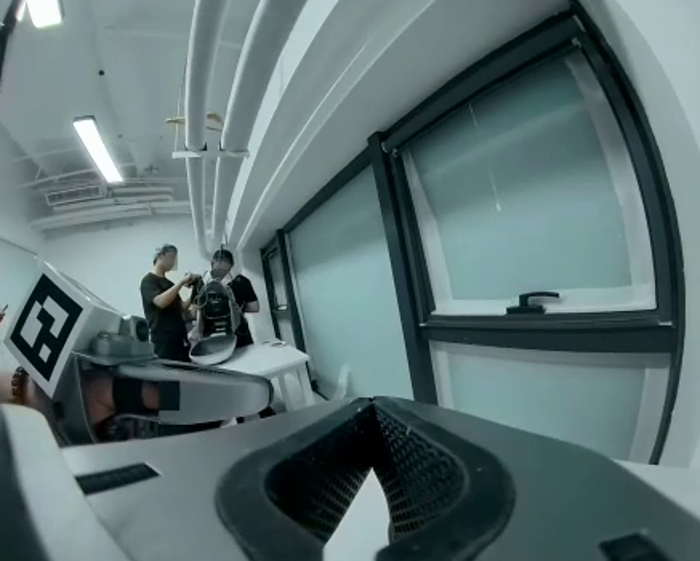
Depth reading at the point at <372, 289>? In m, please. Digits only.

1.37

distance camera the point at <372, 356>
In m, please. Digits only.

1.47

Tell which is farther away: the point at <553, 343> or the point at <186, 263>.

point at <186, 263>

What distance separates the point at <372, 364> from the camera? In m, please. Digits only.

1.48

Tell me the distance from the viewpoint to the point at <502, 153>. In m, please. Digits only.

0.63

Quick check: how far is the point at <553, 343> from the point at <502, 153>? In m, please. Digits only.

0.61

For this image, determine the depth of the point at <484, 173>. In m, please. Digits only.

0.70

